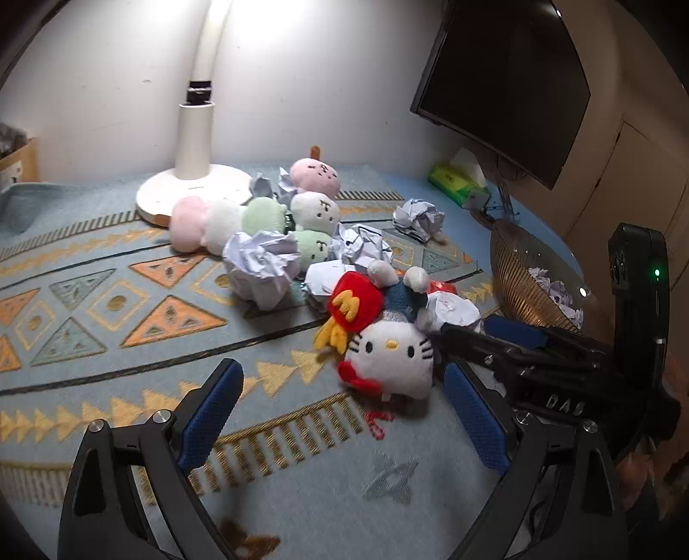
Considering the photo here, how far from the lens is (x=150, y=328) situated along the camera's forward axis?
15.3 centimetres

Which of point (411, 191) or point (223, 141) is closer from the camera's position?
point (223, 141)

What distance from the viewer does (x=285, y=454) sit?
5.00 inches

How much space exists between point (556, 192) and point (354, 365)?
63.72 inches

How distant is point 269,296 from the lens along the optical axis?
17.1cm

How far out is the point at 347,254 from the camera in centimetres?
20.6

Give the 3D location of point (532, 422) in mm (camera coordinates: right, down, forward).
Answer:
(61, 43, 61)

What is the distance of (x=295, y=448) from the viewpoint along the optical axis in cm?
13.1

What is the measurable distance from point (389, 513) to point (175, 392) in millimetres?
148

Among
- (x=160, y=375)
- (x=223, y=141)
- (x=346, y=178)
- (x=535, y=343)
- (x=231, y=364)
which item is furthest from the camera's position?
(x=346, y=178)

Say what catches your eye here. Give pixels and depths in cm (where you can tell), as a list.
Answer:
- crumpled white paper (456,310): 17.4 cm
- monitor (508,86)
- blue plush (405,297): 16.0 cm
- Hello Kitty plush (389,357): 14.9 cm
- tissue pack (456,183): 53.7 cm
- wire basket (516,275)

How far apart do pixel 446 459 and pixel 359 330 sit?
0.11 meters

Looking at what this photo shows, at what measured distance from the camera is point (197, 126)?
23.8 cm

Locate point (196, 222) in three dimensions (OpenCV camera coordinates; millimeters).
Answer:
(-129, -57, 206)

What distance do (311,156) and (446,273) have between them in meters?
0.21

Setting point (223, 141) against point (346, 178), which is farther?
point (346, 178)

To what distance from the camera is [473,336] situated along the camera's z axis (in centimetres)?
14.4

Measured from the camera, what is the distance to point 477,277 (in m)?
0.33
